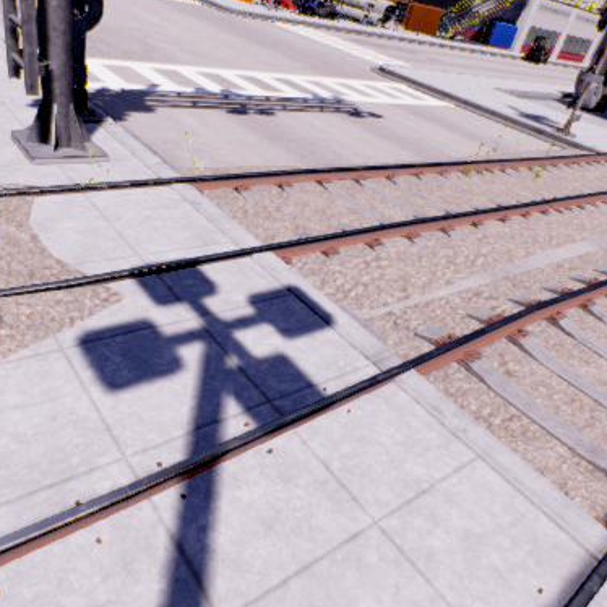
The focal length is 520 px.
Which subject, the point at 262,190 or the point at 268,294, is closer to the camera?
the point at 268,294

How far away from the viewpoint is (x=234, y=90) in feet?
47.9

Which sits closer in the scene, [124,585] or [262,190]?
[124,585]

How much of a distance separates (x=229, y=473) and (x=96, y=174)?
5274 millimetres

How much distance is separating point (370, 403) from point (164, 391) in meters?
1.77

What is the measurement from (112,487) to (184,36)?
20906 millimetres

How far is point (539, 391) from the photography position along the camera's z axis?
5.62 m

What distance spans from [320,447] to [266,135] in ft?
29.8

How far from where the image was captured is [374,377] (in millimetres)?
4670

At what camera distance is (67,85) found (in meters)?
7.03

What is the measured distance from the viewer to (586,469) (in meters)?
4.77

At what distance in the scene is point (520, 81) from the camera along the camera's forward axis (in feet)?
101

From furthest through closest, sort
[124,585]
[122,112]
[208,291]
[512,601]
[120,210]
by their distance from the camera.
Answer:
[122,112], [120,210], [208,291], [512,601], [124,585]

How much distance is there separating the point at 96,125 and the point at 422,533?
828 cm

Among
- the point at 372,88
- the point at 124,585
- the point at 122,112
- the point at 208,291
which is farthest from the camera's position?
the point at 372,88

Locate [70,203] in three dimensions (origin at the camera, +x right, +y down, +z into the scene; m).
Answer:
(-2.90, -1.23, 6.29)

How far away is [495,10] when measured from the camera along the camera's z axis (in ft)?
168

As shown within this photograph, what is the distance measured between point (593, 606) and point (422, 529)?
114 centimetres

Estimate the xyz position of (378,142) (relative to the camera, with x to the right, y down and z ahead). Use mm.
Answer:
(1848, -4041, 13364)

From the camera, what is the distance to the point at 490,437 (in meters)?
4.53

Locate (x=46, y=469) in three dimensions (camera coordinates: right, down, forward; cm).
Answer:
(-167, 108, 322)

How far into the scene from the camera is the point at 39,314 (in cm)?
439

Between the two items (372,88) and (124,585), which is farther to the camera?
(372,88)
